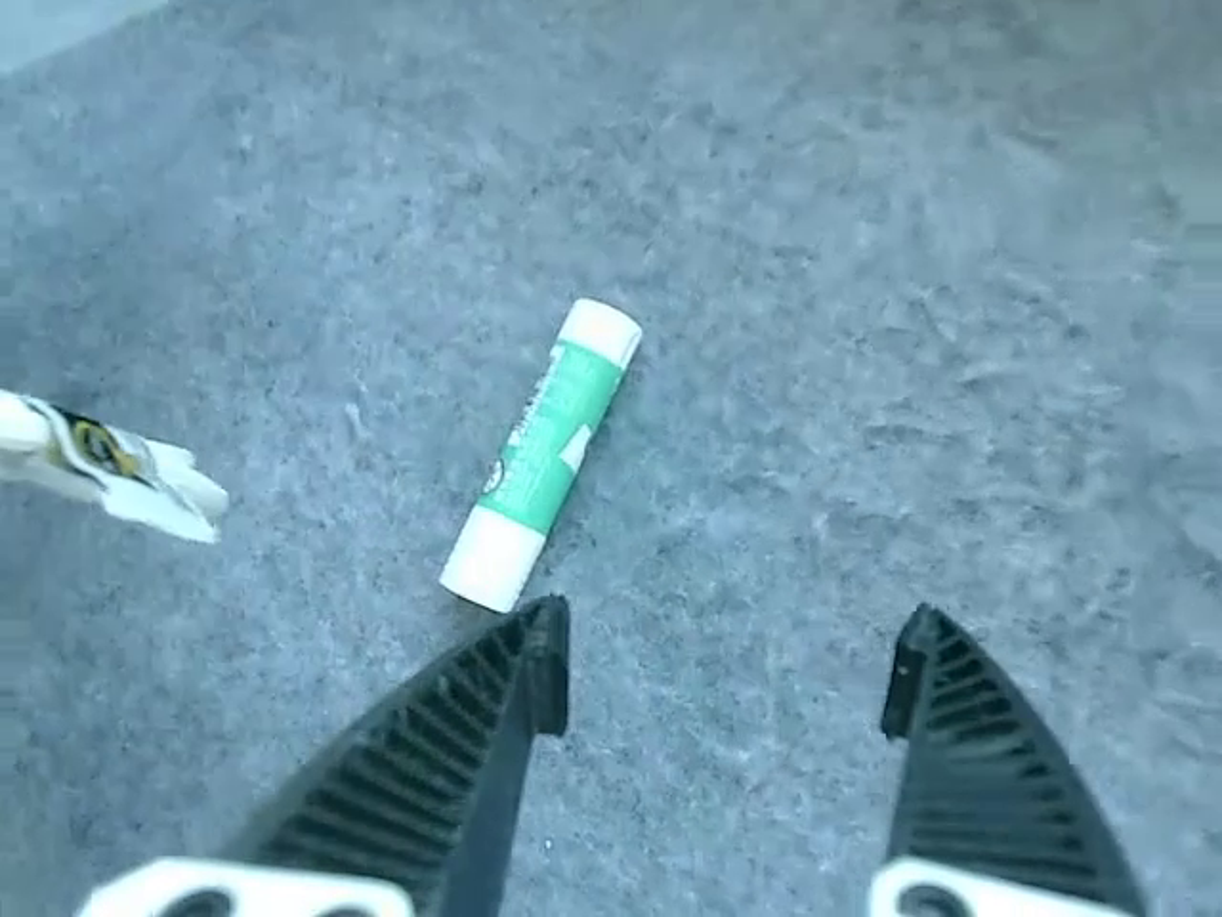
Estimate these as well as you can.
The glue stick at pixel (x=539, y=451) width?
0.8 inches.

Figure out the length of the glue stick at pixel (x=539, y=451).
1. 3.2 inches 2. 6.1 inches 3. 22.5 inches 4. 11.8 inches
1

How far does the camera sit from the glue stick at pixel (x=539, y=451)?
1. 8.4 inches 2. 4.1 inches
1

